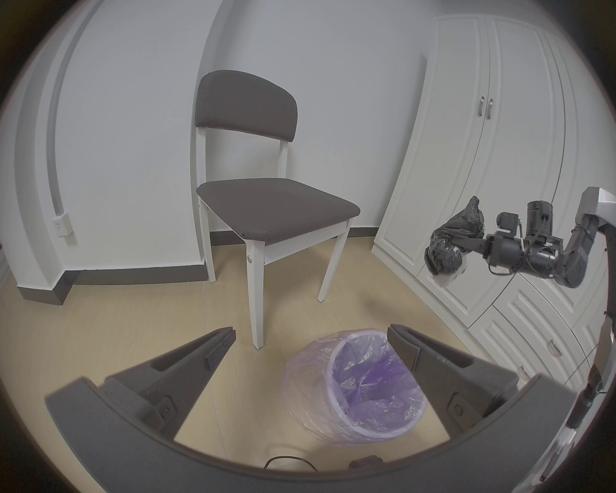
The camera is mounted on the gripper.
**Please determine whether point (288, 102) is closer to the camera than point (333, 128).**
yes

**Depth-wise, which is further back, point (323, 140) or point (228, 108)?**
point (323, 140)

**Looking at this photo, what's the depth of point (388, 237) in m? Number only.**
1.020

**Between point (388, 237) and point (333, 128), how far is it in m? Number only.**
0.737

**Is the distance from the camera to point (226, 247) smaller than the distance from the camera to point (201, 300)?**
no

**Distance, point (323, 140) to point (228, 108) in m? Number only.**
0.570

